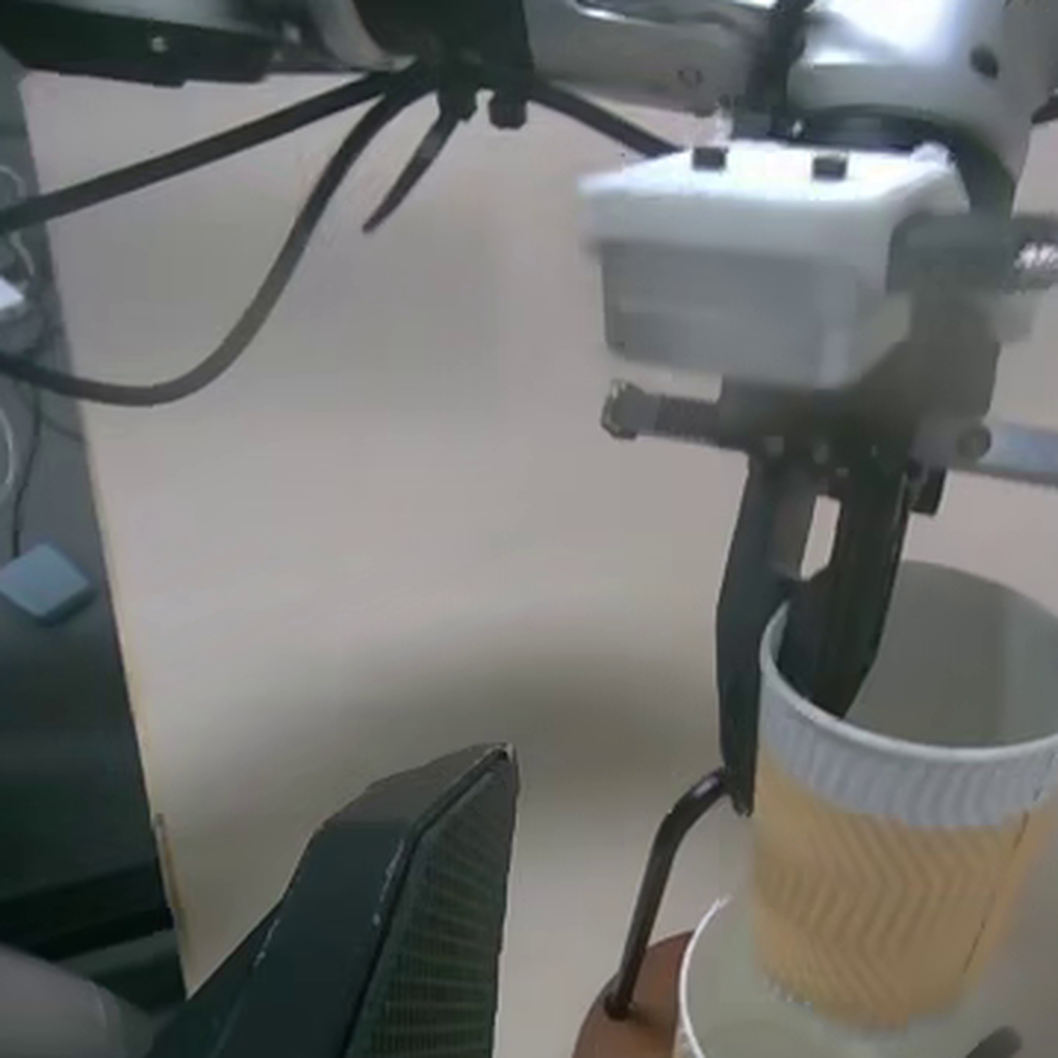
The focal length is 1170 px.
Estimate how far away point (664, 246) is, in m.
0.181
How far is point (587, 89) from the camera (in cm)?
26.0
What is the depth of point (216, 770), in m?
0.389
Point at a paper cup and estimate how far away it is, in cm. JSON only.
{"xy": [900, 817], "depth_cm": 21.7}
